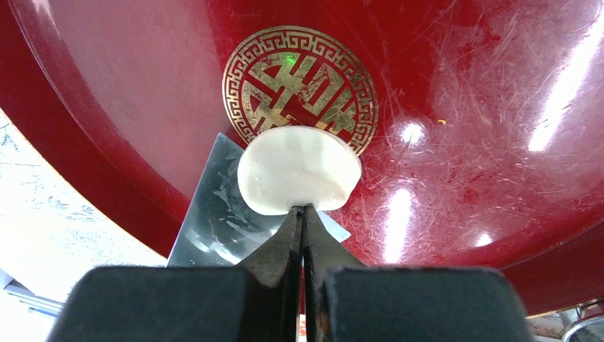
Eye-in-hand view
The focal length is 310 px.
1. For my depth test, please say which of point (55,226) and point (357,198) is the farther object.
Looks like point (55,226).
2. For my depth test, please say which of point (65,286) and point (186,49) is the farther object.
Looks like point (65,286).
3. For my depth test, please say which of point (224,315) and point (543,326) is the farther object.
Looks like point (543,326).
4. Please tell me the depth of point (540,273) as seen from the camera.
Looks like 0.150 metres.
